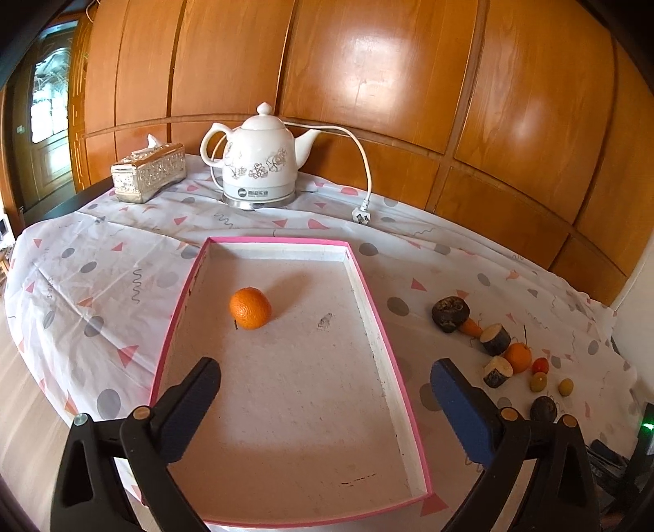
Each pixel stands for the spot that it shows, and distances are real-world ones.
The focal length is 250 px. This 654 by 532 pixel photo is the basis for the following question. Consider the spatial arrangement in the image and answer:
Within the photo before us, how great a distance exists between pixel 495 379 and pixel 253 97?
690mm

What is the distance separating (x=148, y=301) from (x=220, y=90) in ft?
1.815

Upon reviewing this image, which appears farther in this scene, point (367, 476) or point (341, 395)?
point (341, 395)

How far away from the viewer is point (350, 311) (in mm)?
270

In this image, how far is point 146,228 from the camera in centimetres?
34.5

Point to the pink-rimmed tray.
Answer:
(370, 294)

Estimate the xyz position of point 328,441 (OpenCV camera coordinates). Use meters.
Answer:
(0.003, 0.116, 0.161)

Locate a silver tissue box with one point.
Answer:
(148, 172)

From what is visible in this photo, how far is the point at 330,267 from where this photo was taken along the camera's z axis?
0.322m

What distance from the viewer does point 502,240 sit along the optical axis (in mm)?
472

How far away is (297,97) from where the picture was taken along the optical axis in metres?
0.429

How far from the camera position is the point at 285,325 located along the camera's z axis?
24.2cm

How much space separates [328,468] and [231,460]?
6.9 cm

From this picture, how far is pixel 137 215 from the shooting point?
1.233ft

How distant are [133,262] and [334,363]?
30.2cm

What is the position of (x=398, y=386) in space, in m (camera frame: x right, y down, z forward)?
(0.058, 0.079, 0.179)

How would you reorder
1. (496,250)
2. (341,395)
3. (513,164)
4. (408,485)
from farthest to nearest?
(496,250) → (513,164) → (341,395) → (408,485)

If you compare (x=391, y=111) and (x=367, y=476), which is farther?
(x=391, y=111)

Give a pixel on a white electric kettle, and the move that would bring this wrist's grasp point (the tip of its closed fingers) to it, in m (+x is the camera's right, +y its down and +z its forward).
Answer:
(257, 163), offset (-0.113, -0.240, 0.250)

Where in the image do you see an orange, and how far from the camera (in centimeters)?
[250,308], 20.9 centimeters

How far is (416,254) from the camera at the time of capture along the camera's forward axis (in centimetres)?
38.2
